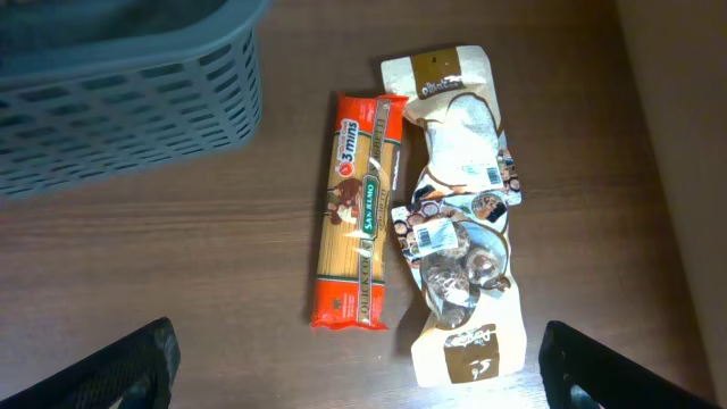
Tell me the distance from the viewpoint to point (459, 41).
55.3 cm
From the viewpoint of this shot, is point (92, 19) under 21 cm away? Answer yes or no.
no
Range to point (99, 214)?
44.6 cm
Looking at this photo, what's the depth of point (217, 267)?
45.1 cm
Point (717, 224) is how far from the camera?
47.3 cm
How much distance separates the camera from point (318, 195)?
48.2 cm
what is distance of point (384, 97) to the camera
47.6 cm
